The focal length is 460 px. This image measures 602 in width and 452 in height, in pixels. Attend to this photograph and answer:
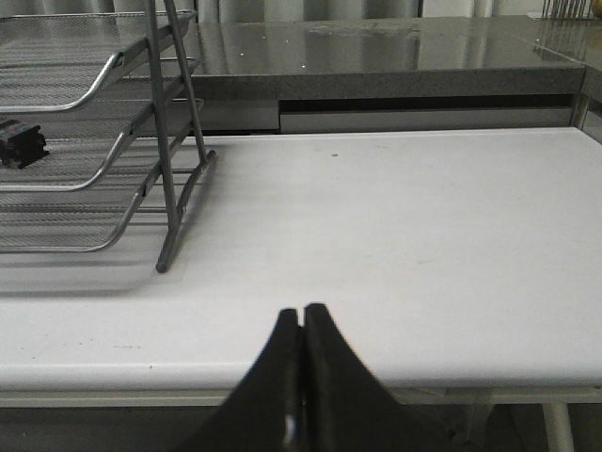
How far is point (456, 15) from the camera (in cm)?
120.2

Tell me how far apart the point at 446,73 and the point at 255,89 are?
285mm

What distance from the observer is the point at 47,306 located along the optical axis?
39.8cm

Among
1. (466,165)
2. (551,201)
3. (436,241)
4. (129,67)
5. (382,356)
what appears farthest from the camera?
(466,165)

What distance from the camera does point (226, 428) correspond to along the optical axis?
0.07 m

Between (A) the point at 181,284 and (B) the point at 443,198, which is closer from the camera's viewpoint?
(A) the point at 181,284

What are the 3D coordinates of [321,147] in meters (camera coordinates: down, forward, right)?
(-0.102, 0.696, 0.035)

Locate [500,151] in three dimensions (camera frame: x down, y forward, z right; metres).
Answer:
(-0.091, 0.667, 0.290)

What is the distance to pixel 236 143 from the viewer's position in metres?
0.71

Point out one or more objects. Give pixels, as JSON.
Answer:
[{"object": "rack", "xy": [114, 132]}]

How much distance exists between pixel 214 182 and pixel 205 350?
0.29 meters

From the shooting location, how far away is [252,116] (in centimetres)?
72.8

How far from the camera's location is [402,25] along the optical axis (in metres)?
1.08

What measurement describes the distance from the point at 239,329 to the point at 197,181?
9.81 inches

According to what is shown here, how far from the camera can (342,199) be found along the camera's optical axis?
552 millimetres

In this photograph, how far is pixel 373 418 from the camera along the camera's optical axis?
6.7cm

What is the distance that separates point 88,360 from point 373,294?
0.755ft

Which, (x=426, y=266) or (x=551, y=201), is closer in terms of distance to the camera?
(x=426, y=266)
